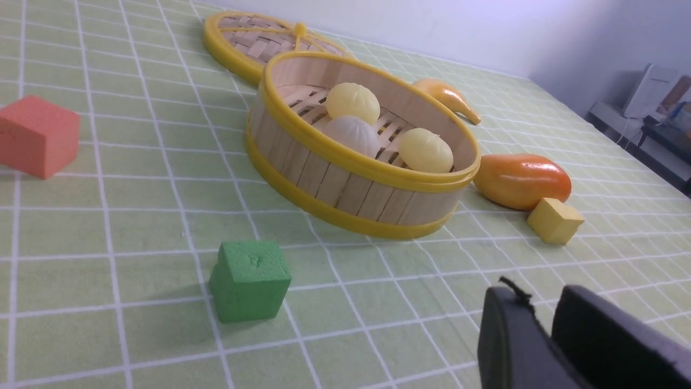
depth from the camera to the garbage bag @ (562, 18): No garbage bag in this image
